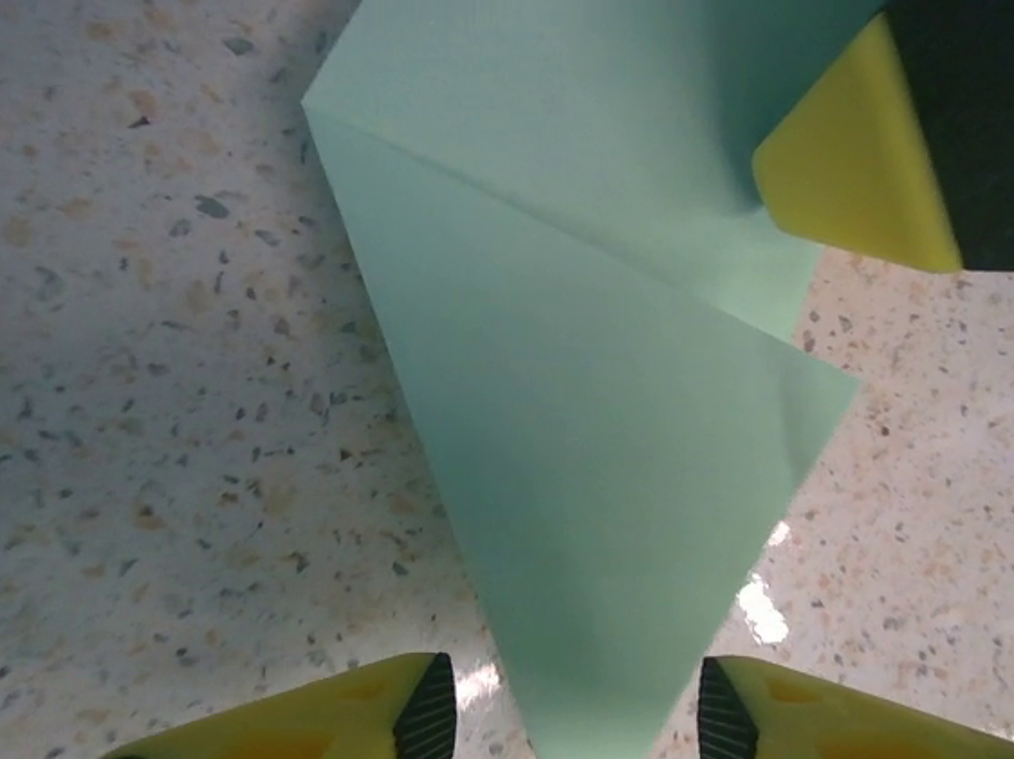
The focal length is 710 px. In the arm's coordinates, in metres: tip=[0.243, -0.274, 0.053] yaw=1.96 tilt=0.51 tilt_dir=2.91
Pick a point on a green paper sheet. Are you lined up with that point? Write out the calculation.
Green paper sheet: pixel (585, 469)
Where the gripper would land: (516, 609)
Offset right in the image ≈ 0.013 m
Offset up in the image ≈ 0.025 m
Image right, in the arm's axes = (cos(yaw), sin(yaw)) = (cos(1.96), sin(1.96)) = (-0.379, 0.925)
Image up, in the arm's axes = (-sin(yaw), cos(yaw)) = (-0.925, -0.379)
Move = offset right × image right + offset up × image up = 0.013 × (-0.379, 0.925) + 0.025 × (-0.925, -0.379) = (-0.028, 0.003) m
New position = tip + move = (0.243, -0.274) + (-0.028, 0.003) = (0.215, -0.271) m
Length of the move = √((-0.028)² + 0.003²) = 0.028 m
Lined up (within 0.02 m)? 0.028 ≥ 0.02, so no
